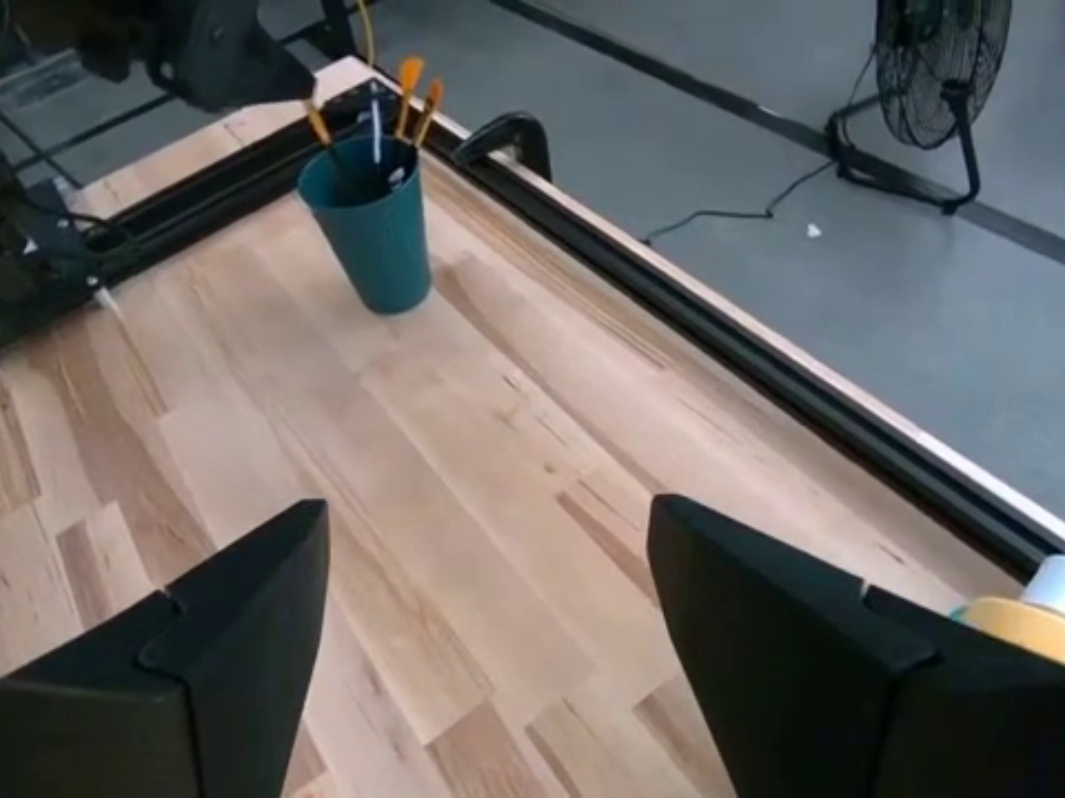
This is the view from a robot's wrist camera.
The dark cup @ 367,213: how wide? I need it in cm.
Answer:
6.8 cm.
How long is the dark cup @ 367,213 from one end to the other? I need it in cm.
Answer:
12.1 cm.
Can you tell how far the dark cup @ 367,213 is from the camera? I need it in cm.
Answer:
45.2 cm.
